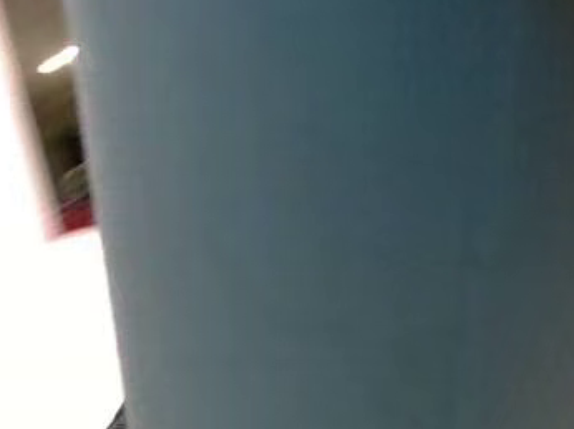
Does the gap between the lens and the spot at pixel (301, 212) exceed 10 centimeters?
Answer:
No
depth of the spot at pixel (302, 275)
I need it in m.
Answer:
0.048 meters
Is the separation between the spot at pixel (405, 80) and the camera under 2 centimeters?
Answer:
No
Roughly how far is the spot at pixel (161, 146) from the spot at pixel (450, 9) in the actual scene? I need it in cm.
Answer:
2.2 centimeters
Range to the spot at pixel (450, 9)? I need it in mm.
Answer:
44 millimeters
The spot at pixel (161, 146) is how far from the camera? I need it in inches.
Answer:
2.0 inches
